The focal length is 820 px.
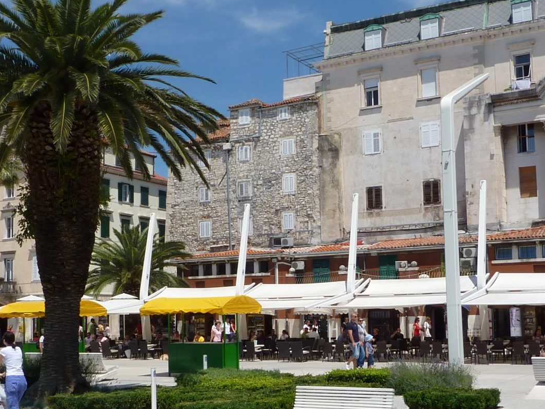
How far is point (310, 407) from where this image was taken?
11072 millimetres

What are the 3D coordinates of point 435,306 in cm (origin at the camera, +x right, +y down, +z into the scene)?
(770, 482, 3842)

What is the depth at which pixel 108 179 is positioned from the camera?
5656 cm

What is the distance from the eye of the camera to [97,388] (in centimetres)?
1804

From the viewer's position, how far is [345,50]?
4847 cm

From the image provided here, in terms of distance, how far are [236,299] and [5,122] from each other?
9257 mm

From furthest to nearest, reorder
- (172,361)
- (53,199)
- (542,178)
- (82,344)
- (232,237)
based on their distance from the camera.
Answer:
1. (232,237)
2. (542,178)
3. (82,344)
4. (172,361)
5. (53,199)

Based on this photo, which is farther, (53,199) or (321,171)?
(321,171)

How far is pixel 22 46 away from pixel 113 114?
2266mm

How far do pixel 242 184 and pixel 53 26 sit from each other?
111 ft

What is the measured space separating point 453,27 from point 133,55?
31.8 meters

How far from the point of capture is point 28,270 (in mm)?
52270

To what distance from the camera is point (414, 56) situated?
45.6 metres

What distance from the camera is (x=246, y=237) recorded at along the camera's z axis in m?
31.7

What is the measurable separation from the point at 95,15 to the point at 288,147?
3227 centimetres

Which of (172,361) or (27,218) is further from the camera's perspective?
(172,361)

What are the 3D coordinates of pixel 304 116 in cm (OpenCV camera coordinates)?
(189, -517, 4856)

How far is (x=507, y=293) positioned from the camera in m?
25.9

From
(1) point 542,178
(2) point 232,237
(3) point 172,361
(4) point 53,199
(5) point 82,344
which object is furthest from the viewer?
(2) point 232,237

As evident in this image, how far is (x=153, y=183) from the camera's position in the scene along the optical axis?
59984 millimetres

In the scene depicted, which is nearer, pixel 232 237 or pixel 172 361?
pixel 172 361

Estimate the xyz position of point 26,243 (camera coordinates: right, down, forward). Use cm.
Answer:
(-1631, 262, 5373)

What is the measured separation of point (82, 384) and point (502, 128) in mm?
31216
